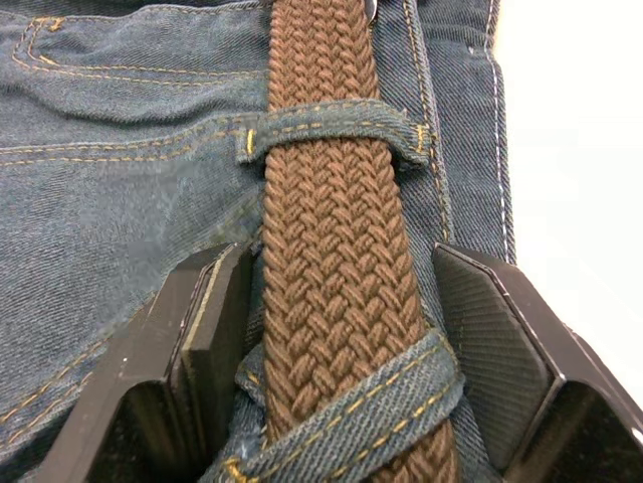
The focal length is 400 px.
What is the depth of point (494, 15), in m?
0.135
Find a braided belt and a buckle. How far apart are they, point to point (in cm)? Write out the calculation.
Braided belt: pixel (343, 296), depth ≈ 7.3 cm
Buckle: pixel (148, 420), depth ≈ 5.5 cm
Difference in the image plane ≈ 3.2 cm
Depth difference = 7.3 − 5.5 = 1.8 cm
Straight-line distance = √(difference in the image plane² + depth difference²) = √(3.2² + 1.8²) = 3.7 cm
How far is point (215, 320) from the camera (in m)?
0.063
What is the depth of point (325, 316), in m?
0.071
